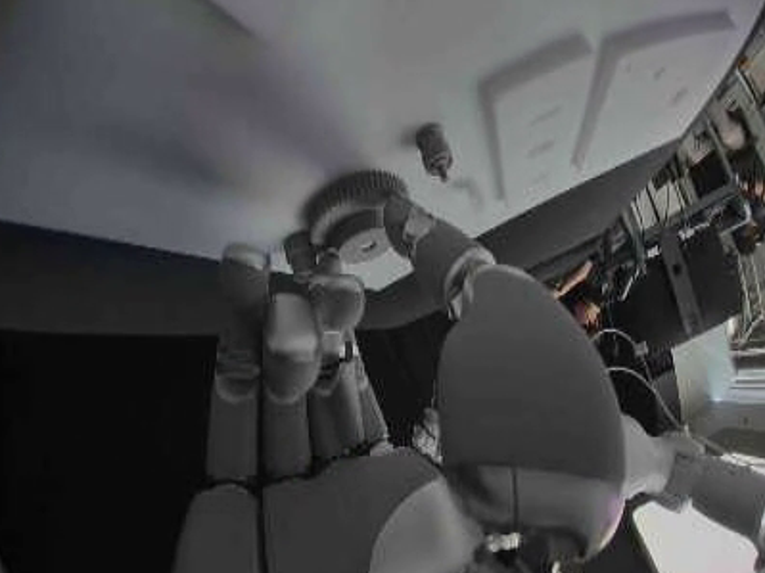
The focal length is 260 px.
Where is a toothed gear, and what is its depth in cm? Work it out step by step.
Pixel: (344, 198)
Opposite edges: (310, 230), (398, 176)
Span in pixels = √((398 − 310)² + (230 − 176)²) = 103 px
Real span ≈ 5.1 cm
Distance = focal length × real span ÷ span in pixels = 260 × 5.1 ÷ 103 = 12.9 cm
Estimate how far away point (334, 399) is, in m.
0.100
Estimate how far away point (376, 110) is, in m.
0.089
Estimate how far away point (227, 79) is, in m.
0.056
